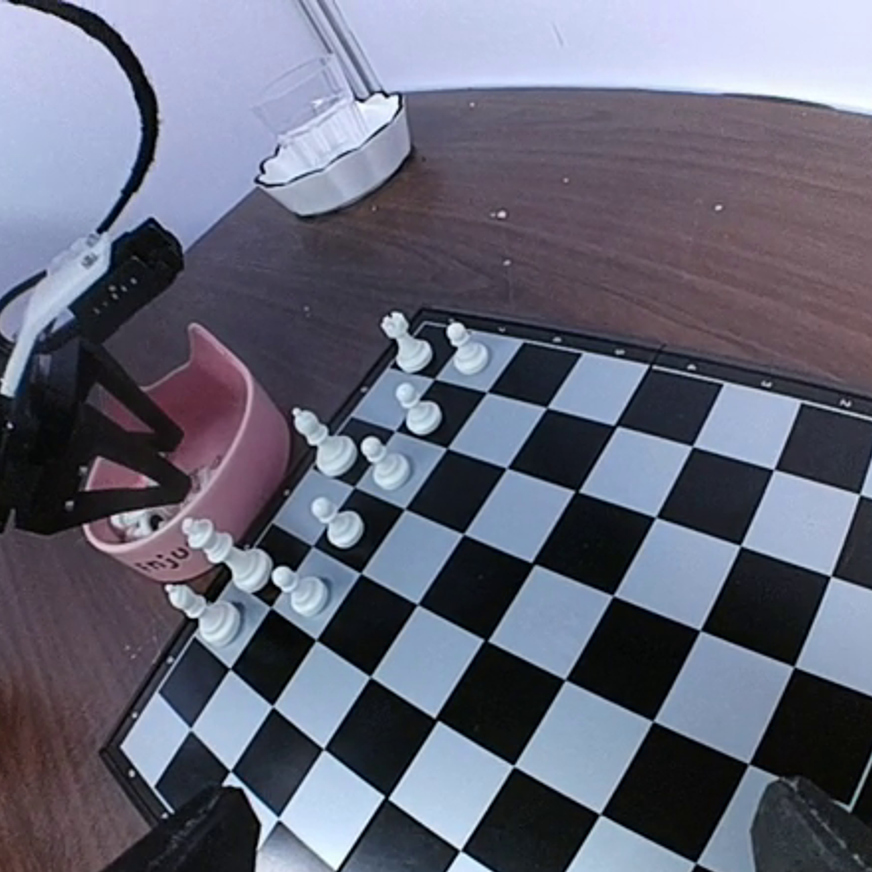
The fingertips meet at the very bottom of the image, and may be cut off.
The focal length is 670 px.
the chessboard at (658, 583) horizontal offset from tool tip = Right by 5 centimeters.
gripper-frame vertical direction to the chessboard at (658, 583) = Down.
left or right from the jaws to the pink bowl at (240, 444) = Left.
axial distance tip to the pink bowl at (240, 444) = 22 centimeters.
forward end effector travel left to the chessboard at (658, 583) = 12 centimeters.
